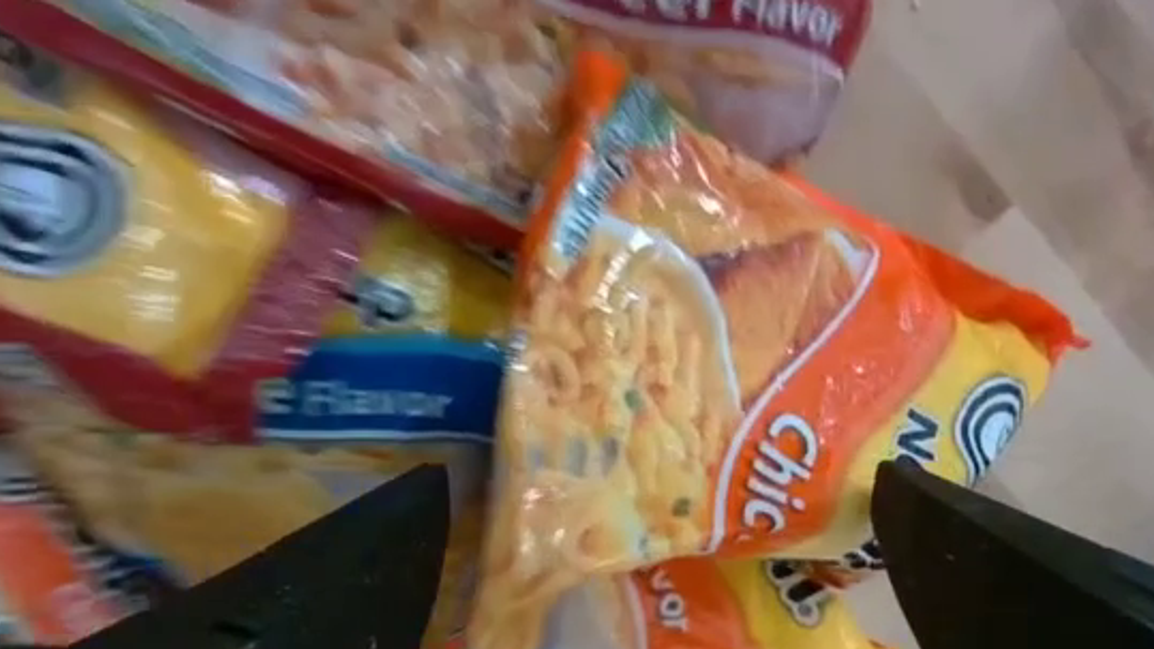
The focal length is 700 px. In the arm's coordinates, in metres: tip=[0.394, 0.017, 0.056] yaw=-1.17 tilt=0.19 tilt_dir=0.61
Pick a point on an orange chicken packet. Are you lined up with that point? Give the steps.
Orange chicken packet: pixel (724, 429)
Where the gripper would land: (681, 503)
Gap right in the image ≈ 0.007 m
Gap up in the image ≈ 0.012 m
Image right, in the arm's axes = (cos(yaw), sin(yaw)) = (cos(-1.17), sin(-1.17)) = (0.390, -0.921)
Image up, in the arm's axes = (-sin(yaw), cos(yaw)) = (0.921, 0.390)
Move = gap right * image right + gap up * image up = 0.007 * (0.390, -0.921) + 0.012 * (0.921, 0.390) = (0.014, -0.002) m
New position = tip + move = (0.394, 0.017) + (0.014, -0.002) = (0.408, 0.015) m
Distance to move = sqrt(0.014^2 + (-0.002)^2) = 0.014 m
Lined up (within 0.02 m)? 0.014 < 0.02, so yes
